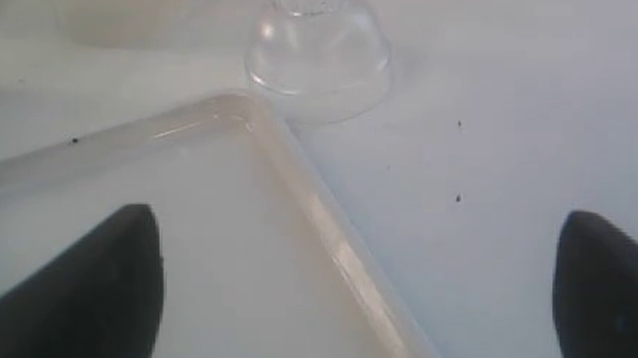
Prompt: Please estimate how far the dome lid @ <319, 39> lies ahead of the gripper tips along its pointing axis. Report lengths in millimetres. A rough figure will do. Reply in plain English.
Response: I'd say 275 millimetres.

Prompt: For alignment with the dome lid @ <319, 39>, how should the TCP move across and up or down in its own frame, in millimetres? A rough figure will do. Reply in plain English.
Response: It's 15 millimetres left and 36 millimetres down in the gripper's frame.

